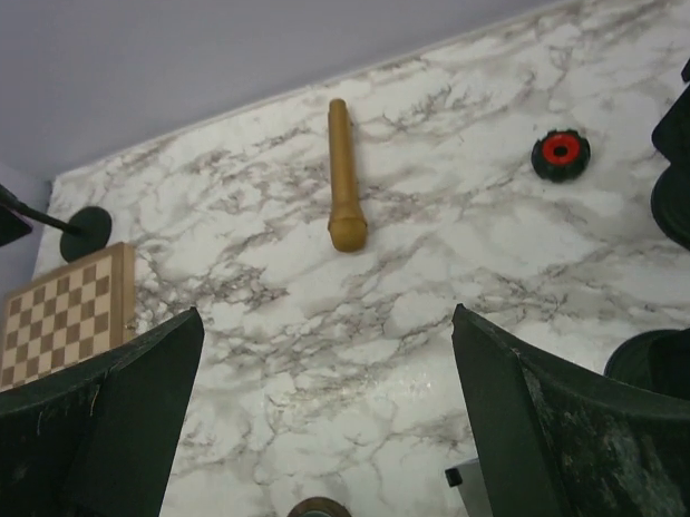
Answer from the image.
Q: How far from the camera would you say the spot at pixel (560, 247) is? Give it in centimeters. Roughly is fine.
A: 47 cm
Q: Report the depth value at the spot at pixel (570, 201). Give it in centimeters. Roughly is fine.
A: 48 cm
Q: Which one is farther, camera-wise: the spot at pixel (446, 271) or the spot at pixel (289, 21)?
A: the spot at pixel (289, 21)
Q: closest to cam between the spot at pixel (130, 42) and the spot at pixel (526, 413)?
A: the spot at pixel (526, 413)
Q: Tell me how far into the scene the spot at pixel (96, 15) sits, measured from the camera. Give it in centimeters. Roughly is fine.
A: 57 cm
